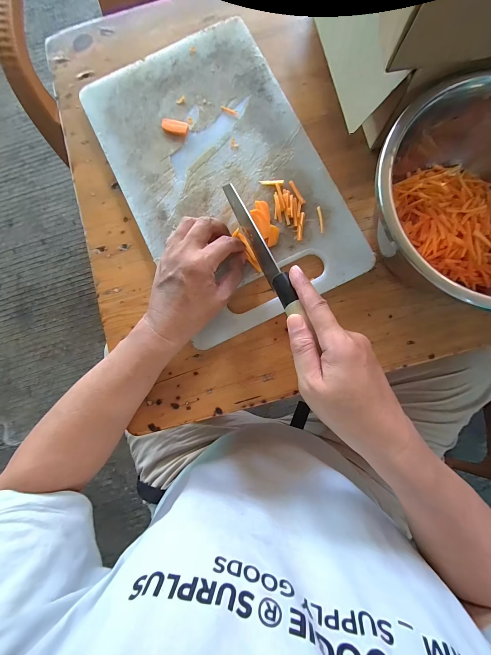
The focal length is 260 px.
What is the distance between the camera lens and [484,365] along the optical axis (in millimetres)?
426

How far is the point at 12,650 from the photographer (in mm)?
172

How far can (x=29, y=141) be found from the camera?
3.577 ft

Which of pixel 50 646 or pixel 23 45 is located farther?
pixel 23 45

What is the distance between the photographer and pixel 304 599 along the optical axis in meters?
0.199

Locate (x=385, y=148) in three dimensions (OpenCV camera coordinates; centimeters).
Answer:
(13.4, -17.1, 25.1)

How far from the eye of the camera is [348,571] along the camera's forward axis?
21.6cm

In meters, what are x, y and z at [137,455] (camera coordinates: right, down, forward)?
(-0.204, 0.240, 0.495)

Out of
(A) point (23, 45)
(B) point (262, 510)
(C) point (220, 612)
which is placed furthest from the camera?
(A) point (23, 45)

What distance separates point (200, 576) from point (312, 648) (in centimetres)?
8.4

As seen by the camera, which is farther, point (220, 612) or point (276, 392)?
point (276, 392)

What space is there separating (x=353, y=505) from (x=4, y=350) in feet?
4.143

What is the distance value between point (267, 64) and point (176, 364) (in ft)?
1.403

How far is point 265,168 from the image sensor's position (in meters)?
0.345

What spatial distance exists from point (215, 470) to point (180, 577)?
138 mm

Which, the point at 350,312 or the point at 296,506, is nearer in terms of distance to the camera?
the point at 296,506

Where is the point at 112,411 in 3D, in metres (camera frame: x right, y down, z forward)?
(-0.143, 0.091, 0.283)

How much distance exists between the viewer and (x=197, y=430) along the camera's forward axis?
475 millimetres

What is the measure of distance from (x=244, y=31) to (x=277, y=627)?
641 millimetres

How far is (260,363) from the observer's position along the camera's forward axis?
1.074 feet

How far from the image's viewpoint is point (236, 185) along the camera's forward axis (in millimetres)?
343

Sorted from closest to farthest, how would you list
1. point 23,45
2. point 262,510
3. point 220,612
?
point 220,612 → point 262,510 → point 23,45

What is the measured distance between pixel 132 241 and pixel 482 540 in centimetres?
48.2
